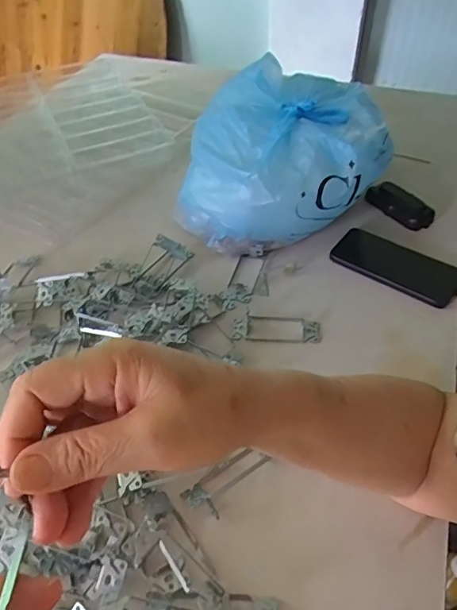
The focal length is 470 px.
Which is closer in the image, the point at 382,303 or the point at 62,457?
the point at 62,457

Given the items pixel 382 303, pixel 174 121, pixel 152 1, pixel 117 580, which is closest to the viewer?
pixel 117 580

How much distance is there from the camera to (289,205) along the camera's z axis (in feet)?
1.908

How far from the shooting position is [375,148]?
1.909 feet

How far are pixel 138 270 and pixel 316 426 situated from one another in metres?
0.417

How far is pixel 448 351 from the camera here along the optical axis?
0.530 metres

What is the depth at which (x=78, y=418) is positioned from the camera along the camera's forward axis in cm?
25.4

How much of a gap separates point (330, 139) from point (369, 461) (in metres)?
0.410

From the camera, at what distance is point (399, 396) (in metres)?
0.362

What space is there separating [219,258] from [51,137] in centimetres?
40.8

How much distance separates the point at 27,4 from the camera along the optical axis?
174.9cm

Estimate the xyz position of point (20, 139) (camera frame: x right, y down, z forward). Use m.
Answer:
(-0.393, -0.312, 0.882)

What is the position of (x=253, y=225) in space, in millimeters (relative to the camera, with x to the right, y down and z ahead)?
(33, -105, 623)

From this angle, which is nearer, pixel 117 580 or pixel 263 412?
pixel 263 412

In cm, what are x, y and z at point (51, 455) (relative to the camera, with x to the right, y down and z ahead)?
(-8.1, 6.9, 21.4)

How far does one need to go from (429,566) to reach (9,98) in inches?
86.83

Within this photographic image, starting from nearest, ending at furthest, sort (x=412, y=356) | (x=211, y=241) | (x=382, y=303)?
(x=412, y=356) < (x=382, y=303) < (x=211, y=241)

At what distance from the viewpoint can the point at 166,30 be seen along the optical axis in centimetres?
176.6

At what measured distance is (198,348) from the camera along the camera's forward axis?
0.540 metres

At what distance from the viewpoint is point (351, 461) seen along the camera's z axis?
34.2 centimetres

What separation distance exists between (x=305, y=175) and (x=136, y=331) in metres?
0.281

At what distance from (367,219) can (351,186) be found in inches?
5.65

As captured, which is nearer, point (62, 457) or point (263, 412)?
point (62, 457)
